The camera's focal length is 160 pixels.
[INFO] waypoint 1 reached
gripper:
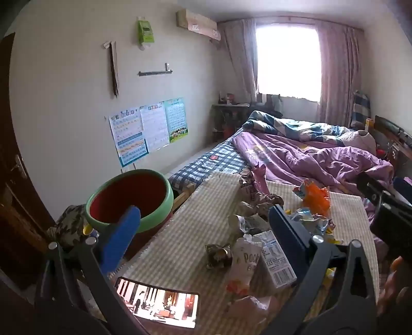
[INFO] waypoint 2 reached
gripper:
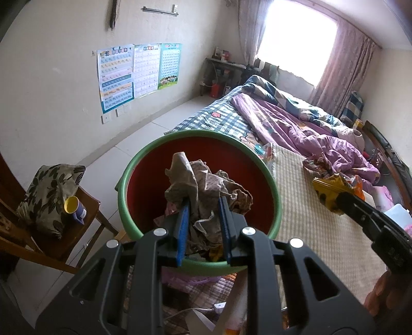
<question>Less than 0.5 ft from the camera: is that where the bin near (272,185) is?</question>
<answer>No</answer>
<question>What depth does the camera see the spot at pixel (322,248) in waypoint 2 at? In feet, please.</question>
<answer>0.7 ft</answer>
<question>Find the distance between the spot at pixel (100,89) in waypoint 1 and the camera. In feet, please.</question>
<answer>3.7 ft</answer>
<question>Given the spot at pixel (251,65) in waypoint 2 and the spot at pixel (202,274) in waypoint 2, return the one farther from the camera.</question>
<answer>The spot at pixel (251,65) in waypoint 2</answer>
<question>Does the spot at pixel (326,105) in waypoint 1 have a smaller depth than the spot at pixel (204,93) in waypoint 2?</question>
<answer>Yes</answer>
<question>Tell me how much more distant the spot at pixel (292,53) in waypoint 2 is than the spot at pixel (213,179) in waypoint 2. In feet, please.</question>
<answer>5.9 ft</answer>
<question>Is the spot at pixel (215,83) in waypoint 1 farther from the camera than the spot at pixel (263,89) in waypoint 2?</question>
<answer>Yes</answer>
